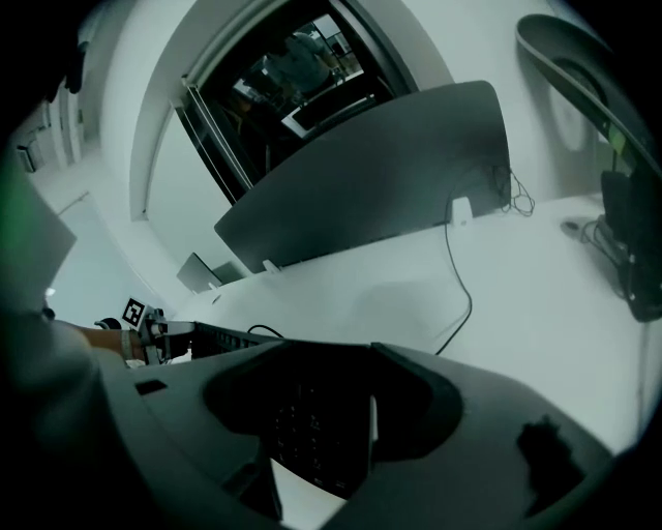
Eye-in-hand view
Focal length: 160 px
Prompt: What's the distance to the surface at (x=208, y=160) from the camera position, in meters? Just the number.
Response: 0.533

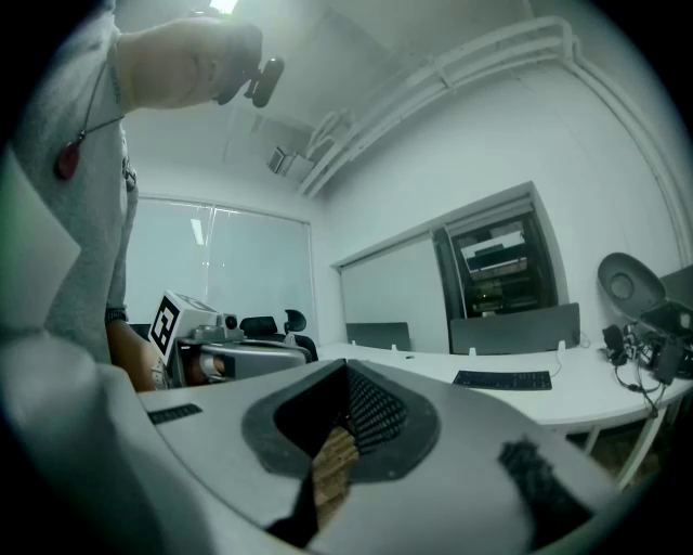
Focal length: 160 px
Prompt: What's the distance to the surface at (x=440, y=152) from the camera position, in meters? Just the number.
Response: 1.103

